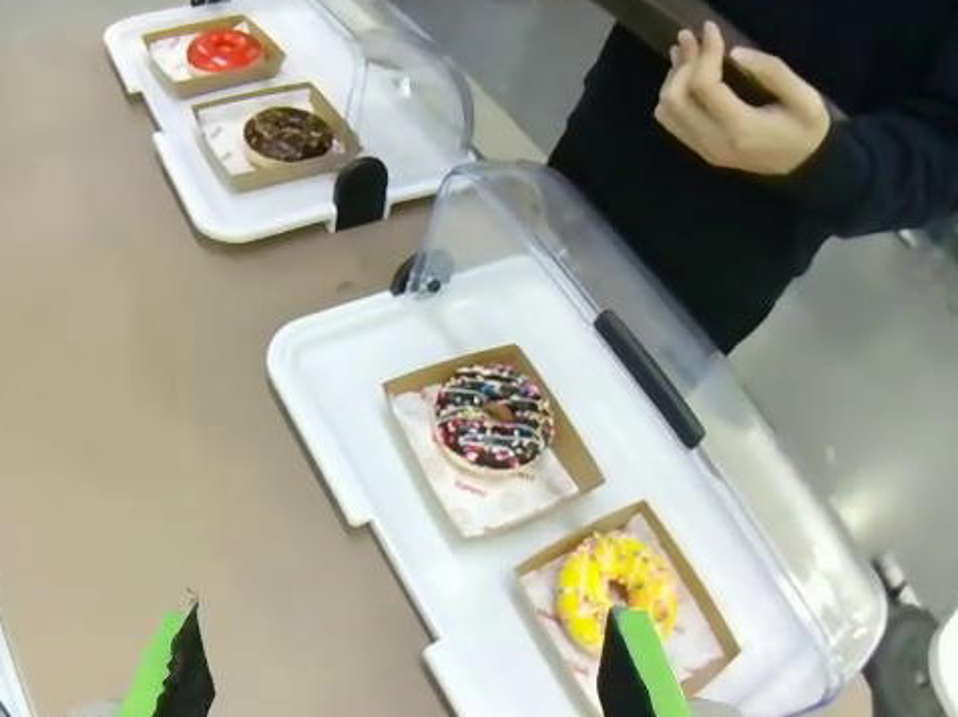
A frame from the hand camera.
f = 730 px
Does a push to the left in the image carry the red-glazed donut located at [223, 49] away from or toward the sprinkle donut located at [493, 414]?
away from
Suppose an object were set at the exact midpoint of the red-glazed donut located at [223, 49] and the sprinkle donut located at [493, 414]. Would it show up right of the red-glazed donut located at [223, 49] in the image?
yes
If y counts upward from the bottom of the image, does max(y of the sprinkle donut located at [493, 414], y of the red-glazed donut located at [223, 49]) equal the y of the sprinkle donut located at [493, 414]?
no
